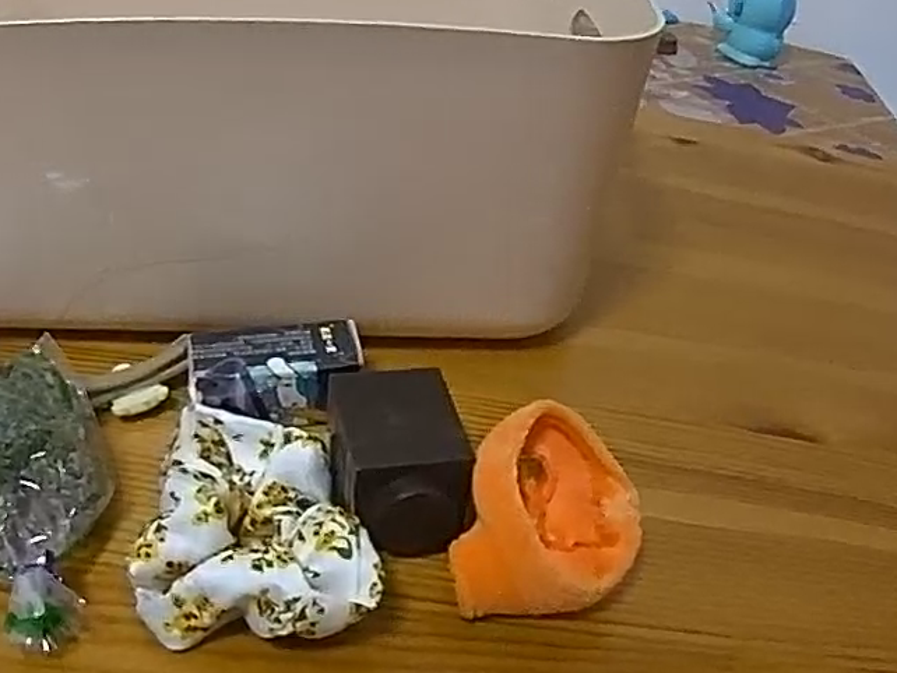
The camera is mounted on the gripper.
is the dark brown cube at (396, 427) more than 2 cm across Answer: Yes
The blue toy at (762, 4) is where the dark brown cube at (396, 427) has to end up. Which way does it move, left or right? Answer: right
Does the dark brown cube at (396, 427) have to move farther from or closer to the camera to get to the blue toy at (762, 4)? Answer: farther
